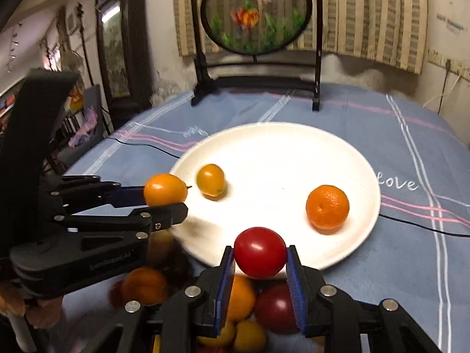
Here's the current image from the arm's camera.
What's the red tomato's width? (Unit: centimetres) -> 2.9 centimetres
